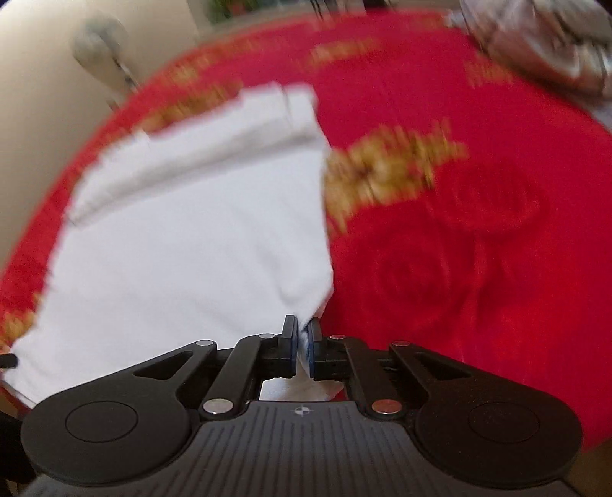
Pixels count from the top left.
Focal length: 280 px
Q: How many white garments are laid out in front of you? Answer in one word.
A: One
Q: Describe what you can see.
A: A white garment lies spread out on a red fabric with gold floral patterns, with a black gripper in the foreground, a bundle of pale checked fabric at the top right and a blurry fan-like object at the top left.
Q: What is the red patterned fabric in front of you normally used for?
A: It is normally used to cover a surface such as a bed.
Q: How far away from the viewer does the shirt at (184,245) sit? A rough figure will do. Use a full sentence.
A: The camera sees the shirt at (184,245) at a depth of 31 centimeters.
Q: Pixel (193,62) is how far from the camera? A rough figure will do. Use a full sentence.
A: The distance from the camera to pixel (193,62) is 102 centimeters.
